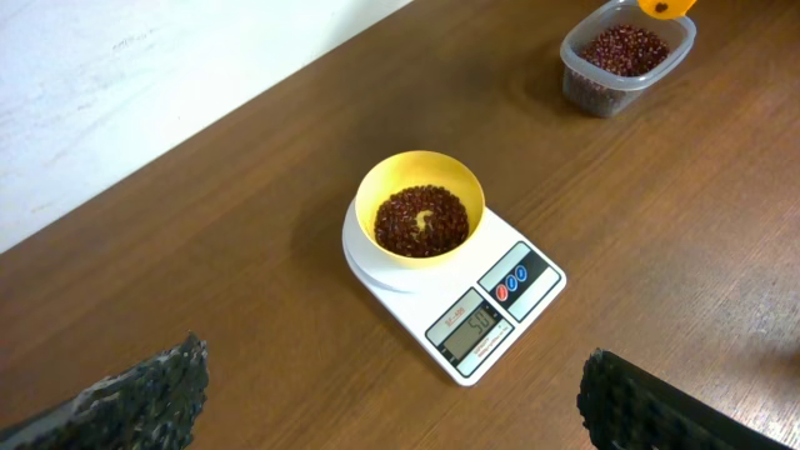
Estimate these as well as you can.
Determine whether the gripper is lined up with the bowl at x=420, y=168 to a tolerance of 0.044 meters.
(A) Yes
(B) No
B
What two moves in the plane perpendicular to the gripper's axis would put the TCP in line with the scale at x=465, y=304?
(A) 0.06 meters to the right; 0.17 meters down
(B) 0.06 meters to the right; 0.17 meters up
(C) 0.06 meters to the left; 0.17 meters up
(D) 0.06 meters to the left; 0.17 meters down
A
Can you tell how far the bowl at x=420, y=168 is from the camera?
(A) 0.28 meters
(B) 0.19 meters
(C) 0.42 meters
C
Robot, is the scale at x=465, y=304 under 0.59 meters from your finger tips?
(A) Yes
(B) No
A
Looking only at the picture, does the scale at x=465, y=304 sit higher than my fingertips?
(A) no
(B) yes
B
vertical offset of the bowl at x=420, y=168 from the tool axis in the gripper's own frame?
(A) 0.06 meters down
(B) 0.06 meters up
A
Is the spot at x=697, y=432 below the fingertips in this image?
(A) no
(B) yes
B
